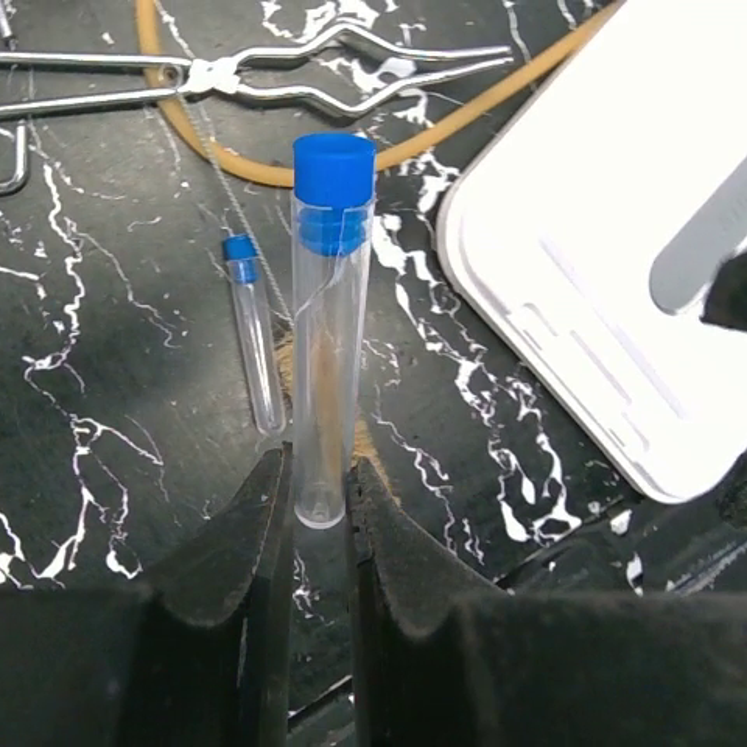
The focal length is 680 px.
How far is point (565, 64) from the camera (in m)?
0.29
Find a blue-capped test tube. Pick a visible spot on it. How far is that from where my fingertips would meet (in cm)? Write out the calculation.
Where the fingertips would meet: pixel (319, 460), depth ~ 14.9 cm
Blue-capped test tube: pixel (335, 156), depth ~ 10.0 cm
Forward = object depth - fingertip depth = 10.0 - 14.9 = -4.9 cm
Right of the fingertips ~ 0.3 cm
Down from the fingertips ~ -5.1 cm
Straight-line distance = sqrt(forward**2 + right**2 + down**2) = sqrt((-4.9)**2 + 0.3**2 + (-5.1)**2) = 7.1 cm
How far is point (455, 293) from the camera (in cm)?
30.8
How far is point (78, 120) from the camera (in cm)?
25.2
